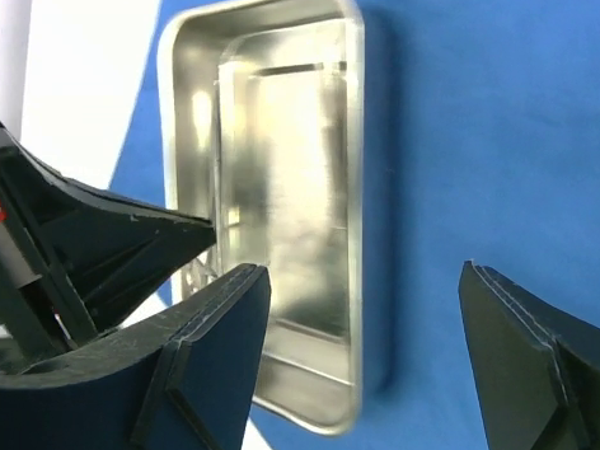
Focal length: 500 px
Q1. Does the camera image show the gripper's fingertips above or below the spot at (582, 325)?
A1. The gripper's fingertips appear above the spot at (582, 325) in the camera image.

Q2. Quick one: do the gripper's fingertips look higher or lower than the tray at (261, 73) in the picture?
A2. In the picture, the gripper's fingertips appear lower than the tray at (261, 73).

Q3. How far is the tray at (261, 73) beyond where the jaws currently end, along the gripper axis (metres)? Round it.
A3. 0.20 m in the pointing direction.

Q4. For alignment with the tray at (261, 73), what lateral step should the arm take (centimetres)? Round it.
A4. About 7 cm left, I think.

